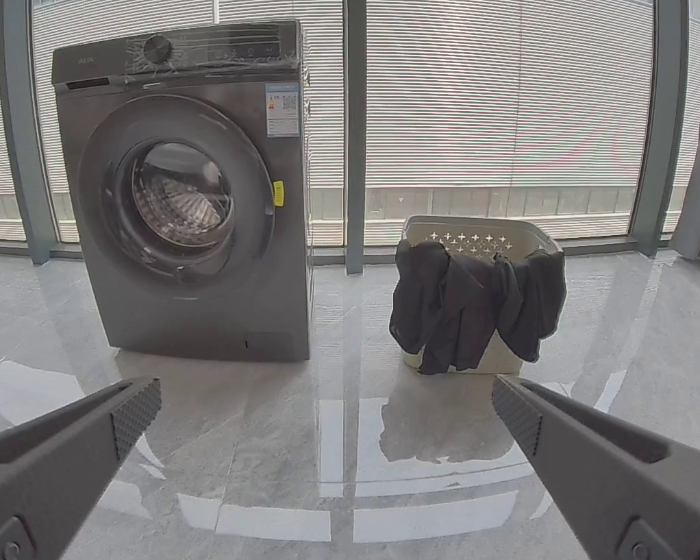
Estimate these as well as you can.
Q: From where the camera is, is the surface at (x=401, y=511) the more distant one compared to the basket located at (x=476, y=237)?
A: no
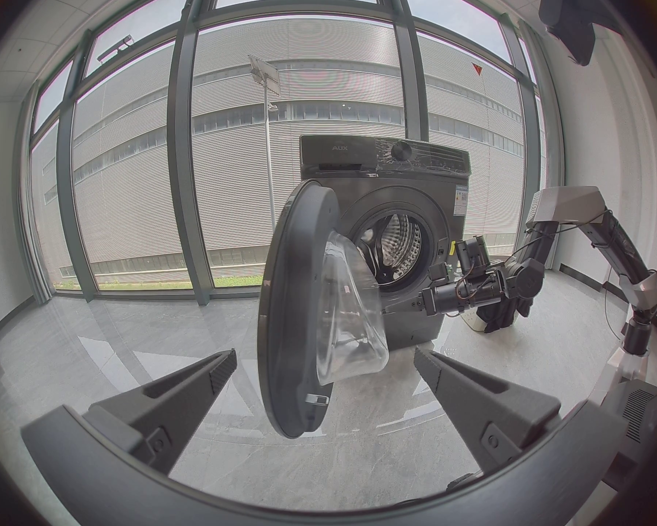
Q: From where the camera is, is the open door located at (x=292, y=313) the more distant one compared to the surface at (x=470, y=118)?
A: no
